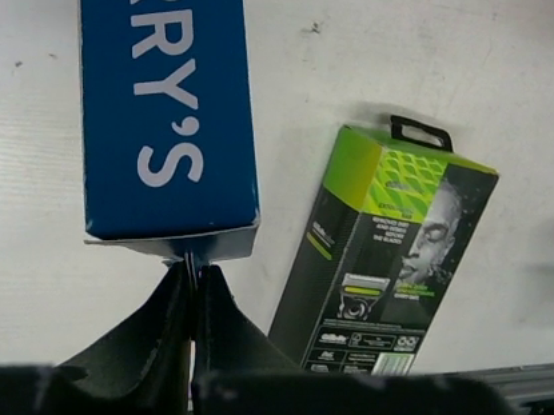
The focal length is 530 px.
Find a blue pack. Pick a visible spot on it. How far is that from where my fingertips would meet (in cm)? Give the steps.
Where the fingertips would meet: pixel (201, 272), depth ≈ 14.9 cm
Blue pack: pixel (166, 106), depth ≈ 10.5 cm
Ahead = object depth - fingertip depth = 10.5 - 14.9 = -4.4 cm
Right of the fingertips ≈ -0.6 cm
Down from the fingertips ≈ -3.8 cm
Total distance = √(ahead² + right² + down²) = √((-4.4)² + (-0.6)² + (-3.8)²) = 5.8 cm
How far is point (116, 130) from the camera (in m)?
0.105
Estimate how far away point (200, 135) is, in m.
0.105
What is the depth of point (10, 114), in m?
0.297
